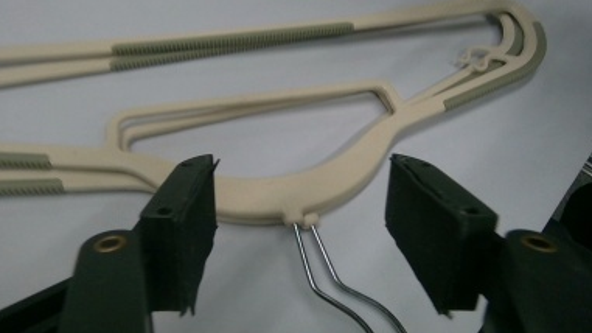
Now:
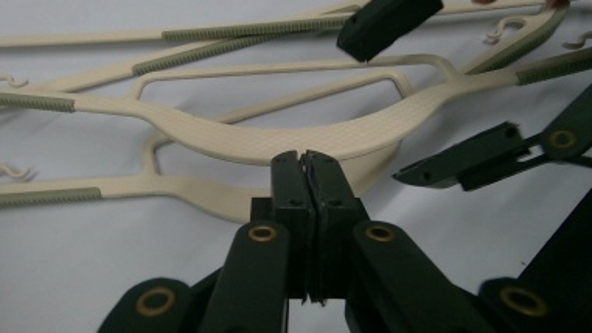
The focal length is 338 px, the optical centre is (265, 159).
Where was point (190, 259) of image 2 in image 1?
hidden
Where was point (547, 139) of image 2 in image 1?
moved
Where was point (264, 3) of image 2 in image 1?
[250, 17]
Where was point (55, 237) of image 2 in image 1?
out of view
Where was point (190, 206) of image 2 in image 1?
hidden
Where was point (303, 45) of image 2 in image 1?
[289, 56]
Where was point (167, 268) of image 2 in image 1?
hidden
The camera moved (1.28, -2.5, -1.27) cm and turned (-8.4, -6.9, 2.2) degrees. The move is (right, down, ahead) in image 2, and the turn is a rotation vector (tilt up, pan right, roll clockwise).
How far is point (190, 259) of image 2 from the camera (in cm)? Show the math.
Same point in image 1: hidden, so can't triangulate
Depth ≈ 15.8 cm
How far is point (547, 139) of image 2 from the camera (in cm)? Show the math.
Same point in image 1: it moved, so can't triangulate
Depth ≈ 9.8 cm
